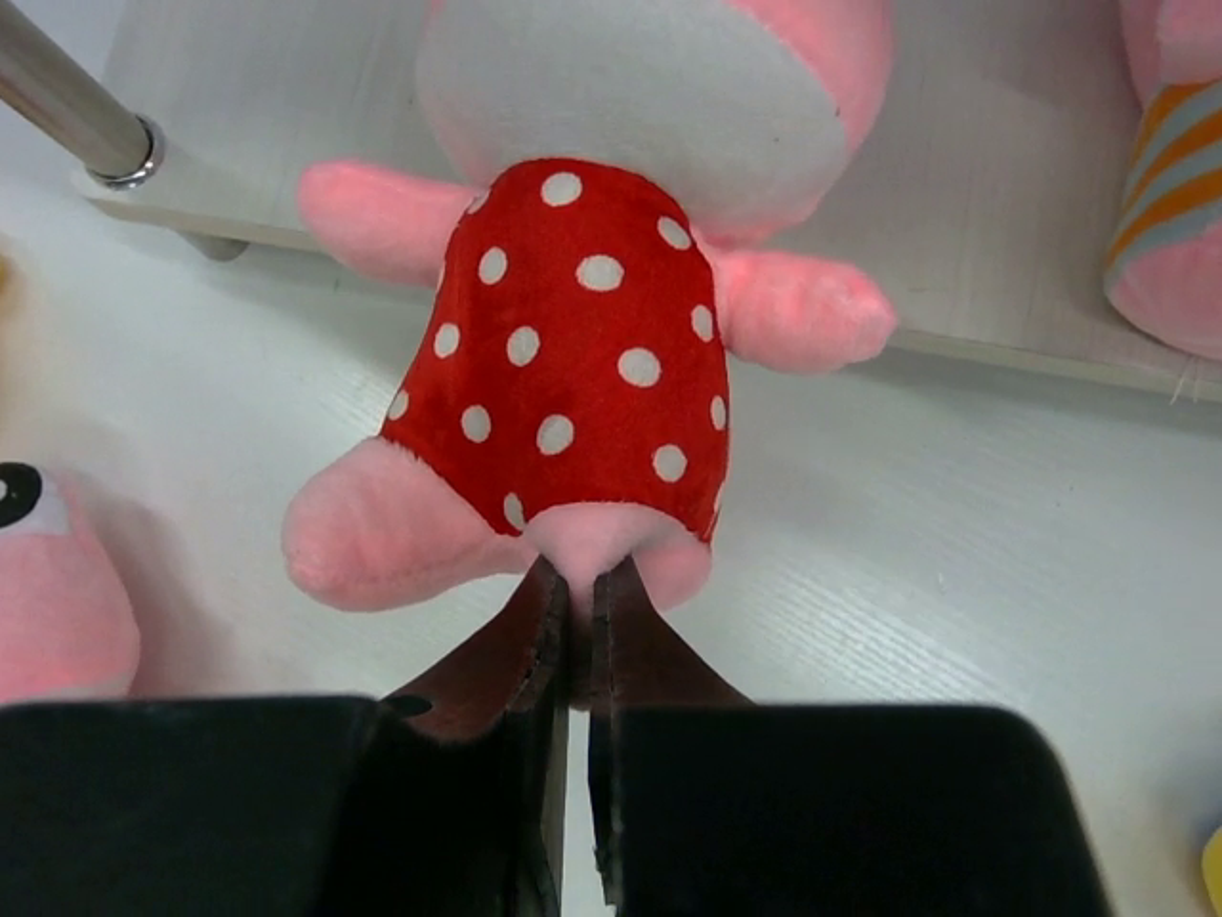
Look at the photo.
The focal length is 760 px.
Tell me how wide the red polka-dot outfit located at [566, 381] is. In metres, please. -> 0.059m
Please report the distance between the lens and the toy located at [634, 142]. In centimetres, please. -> 13.7cm
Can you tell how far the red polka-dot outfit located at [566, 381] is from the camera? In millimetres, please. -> 132mm
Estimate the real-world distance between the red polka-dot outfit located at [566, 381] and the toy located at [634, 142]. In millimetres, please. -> 46mm
